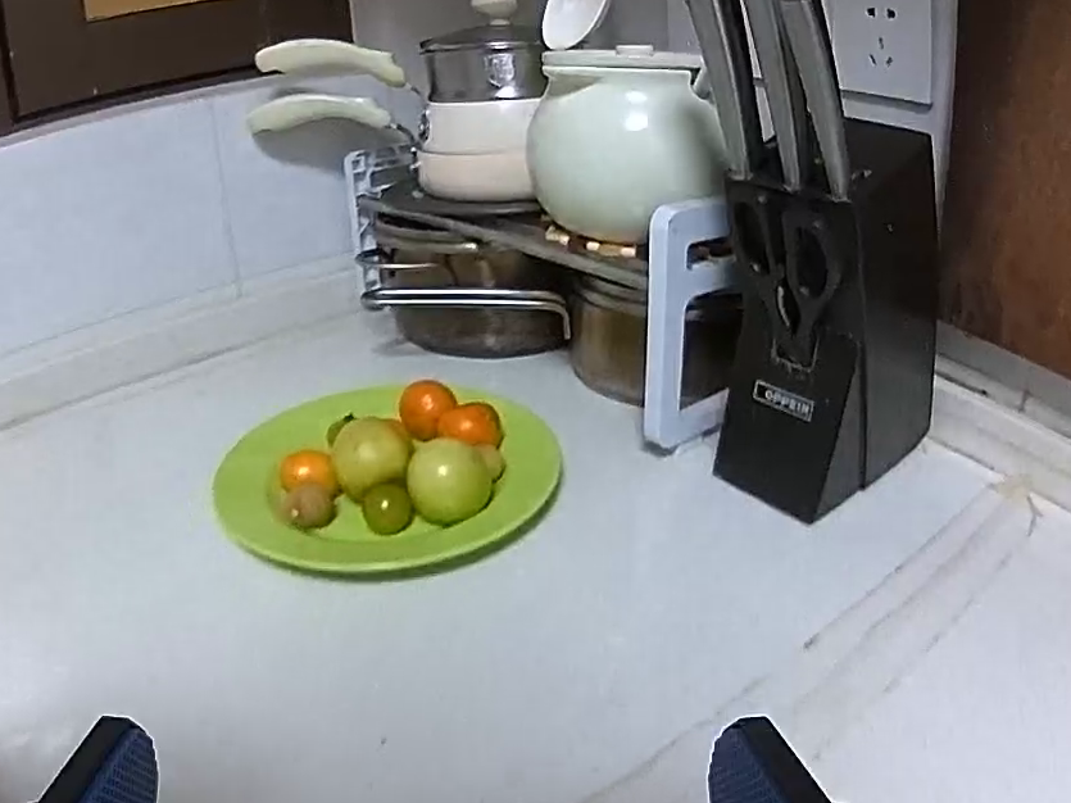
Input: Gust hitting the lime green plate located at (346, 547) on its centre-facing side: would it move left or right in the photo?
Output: left
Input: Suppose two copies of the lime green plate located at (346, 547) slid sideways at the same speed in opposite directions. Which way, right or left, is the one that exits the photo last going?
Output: right
